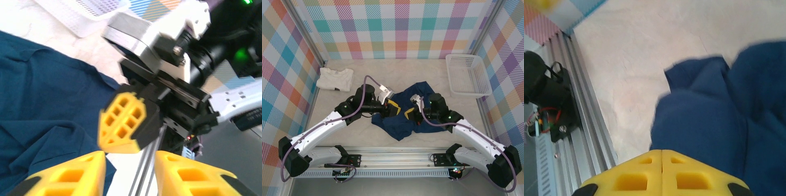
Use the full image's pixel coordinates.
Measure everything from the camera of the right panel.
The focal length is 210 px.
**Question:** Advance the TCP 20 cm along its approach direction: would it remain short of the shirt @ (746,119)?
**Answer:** No.

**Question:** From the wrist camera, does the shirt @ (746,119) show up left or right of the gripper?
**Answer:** Right.

